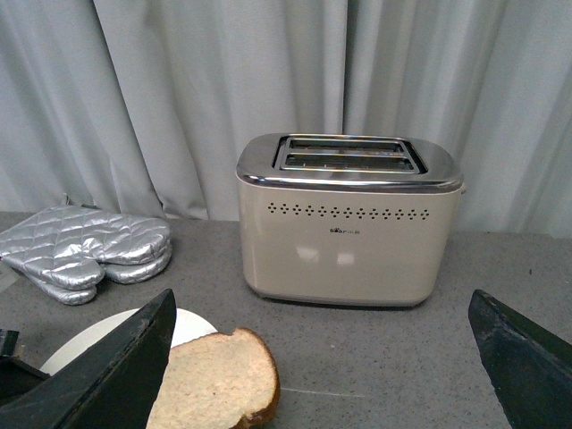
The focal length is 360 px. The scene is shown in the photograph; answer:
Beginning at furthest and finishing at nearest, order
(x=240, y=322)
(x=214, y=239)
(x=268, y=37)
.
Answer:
(x=214, y=239) → (x=268, y=37) → (x=240, y=322)

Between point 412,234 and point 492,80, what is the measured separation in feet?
1.084

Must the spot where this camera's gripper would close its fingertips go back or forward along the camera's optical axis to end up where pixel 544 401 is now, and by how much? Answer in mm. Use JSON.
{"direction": "back", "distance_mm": 26}

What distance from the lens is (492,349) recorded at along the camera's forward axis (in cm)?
8.9

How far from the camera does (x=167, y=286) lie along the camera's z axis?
0.496 metres

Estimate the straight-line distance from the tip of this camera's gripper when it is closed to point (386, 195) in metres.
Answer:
0.286

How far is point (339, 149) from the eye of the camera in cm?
45.0

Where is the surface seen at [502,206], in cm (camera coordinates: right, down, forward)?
(36.7, -2.0, 59.9)

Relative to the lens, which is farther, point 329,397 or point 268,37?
point 268,37

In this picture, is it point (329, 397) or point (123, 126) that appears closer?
point (329, 397)

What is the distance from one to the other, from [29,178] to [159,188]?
9.75 inches

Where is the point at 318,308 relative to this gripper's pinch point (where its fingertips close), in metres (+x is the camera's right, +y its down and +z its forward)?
(0.033, 0.094, 0.358)

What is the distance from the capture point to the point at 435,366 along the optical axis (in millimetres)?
383

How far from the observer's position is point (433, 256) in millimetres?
408

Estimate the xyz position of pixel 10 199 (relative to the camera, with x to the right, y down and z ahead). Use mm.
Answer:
(-523, -36, 667)

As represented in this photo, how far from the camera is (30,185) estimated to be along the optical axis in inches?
25.32

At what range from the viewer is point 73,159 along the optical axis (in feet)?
2.065

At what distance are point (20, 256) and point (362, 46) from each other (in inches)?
22.43

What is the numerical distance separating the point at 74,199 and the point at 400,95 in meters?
0.608

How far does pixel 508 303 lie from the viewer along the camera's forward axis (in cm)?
46.5

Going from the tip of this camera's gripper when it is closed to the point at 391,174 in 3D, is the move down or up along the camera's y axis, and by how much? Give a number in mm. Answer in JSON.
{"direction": "up", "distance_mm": 69}

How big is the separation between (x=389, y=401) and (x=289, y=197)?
0.744 ft

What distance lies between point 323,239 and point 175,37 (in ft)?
1.246

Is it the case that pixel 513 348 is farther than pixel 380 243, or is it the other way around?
pixel 380 243

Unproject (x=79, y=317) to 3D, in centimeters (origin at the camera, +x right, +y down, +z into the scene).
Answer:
(-26.3, 12.6, 44.8)

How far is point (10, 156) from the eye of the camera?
613mm

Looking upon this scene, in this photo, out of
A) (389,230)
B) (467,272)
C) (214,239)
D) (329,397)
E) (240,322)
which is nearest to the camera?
(329,397)
